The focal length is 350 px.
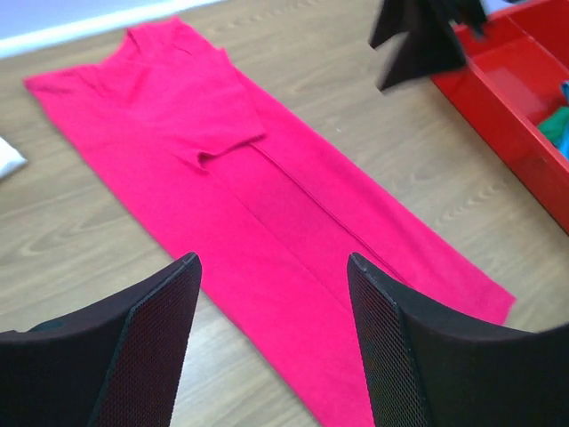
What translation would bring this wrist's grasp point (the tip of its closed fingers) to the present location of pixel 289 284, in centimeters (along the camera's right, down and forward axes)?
(0.9, 5.8, 25.6)

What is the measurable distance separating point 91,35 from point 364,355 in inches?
24.81

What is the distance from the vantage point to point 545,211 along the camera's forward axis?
0.491 metres

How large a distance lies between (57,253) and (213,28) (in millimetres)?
423

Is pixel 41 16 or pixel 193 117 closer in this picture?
pixel 193 117

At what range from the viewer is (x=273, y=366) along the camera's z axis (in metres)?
0.367

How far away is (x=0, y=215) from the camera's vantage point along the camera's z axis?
406mm

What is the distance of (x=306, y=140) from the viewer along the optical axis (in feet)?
1.604

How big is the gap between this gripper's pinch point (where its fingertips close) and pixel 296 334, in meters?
0.258

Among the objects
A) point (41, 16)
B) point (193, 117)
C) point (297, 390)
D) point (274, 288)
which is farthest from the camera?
point (41, 16)

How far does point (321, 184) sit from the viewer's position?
464 mm

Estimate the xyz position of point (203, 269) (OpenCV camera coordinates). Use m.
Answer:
(-0.096, 0.059, 0.398)

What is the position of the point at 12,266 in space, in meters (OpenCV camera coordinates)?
(-0.306, 0.054, 0.384)

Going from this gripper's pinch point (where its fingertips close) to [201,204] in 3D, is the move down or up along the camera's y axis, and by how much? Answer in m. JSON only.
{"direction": "up", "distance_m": 0.036}

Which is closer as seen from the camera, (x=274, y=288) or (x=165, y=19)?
(x=274, y=288)

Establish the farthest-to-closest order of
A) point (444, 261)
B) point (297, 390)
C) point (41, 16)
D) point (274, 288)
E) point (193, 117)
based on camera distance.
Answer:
point (41, 16)
point (193, 117)
point (444, 261)
point (274, 288)
point (297, 390)

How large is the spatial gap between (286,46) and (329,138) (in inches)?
7.60

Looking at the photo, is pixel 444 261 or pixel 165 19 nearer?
pixel 444 261

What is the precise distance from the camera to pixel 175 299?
119 mm

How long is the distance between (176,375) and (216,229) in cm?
30.7

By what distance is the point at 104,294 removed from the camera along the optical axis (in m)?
0.382

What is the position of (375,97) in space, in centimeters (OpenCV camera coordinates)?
(14.0, -19.0, 54.7)

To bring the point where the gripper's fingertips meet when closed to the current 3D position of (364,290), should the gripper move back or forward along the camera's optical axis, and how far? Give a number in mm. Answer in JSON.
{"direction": "back", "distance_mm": 29}

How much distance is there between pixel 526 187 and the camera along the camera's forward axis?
502 millimetres

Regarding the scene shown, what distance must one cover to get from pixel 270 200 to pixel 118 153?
0.670 feet

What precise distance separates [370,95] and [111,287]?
0.454m

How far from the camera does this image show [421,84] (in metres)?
0.571
